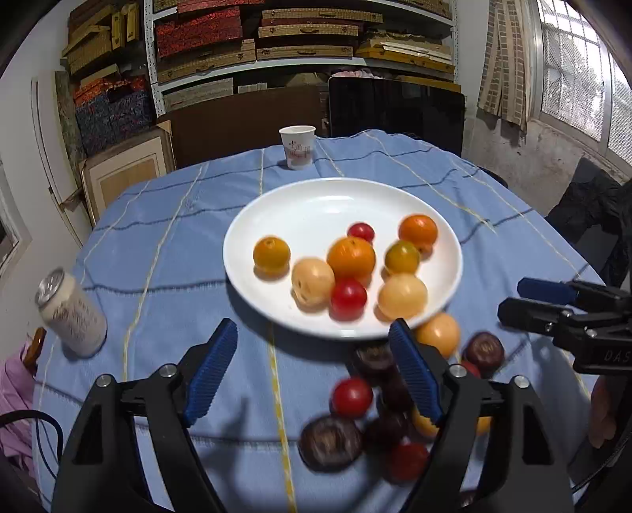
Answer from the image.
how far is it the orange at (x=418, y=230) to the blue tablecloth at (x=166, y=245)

It comes to 330 millimeters.

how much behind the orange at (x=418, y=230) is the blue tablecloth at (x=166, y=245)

My estimate is 70 millimeters.

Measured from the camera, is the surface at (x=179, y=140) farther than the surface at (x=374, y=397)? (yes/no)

Yes

